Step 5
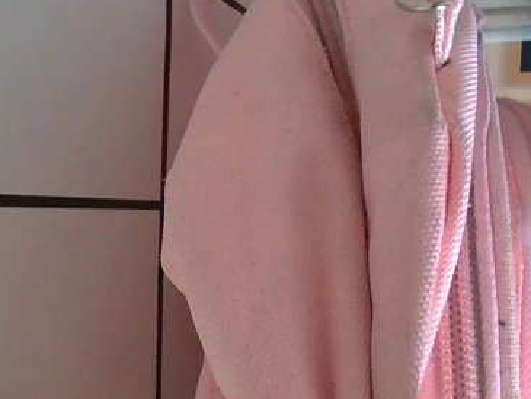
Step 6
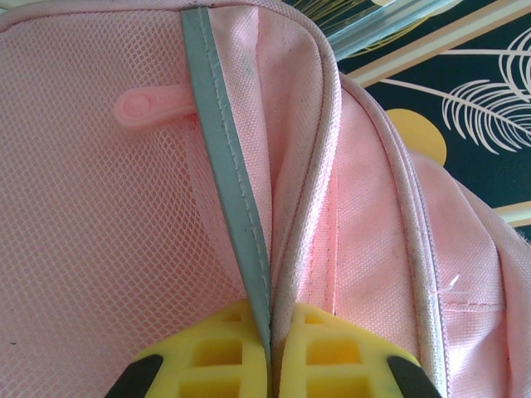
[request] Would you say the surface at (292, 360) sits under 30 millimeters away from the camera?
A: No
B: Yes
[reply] A
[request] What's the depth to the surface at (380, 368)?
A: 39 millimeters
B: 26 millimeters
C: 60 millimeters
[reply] C
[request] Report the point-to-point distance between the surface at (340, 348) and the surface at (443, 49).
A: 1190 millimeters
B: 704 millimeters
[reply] B
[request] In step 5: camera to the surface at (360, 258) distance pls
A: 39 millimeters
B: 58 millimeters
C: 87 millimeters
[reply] C
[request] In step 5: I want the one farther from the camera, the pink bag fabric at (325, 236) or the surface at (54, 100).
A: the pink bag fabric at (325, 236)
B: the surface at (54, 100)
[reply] B
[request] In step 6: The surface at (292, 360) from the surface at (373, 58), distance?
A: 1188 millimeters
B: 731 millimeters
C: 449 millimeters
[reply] B
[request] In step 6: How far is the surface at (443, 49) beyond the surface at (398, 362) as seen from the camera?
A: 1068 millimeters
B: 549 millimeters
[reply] B
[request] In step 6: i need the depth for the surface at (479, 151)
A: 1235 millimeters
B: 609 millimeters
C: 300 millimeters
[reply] B
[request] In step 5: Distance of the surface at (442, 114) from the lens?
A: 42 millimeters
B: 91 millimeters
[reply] B
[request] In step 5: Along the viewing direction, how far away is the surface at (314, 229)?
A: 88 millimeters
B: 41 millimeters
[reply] A
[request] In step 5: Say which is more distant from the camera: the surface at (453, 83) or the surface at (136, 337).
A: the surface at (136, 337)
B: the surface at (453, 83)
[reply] A
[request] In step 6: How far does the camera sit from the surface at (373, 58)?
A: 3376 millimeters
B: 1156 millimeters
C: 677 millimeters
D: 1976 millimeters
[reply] C
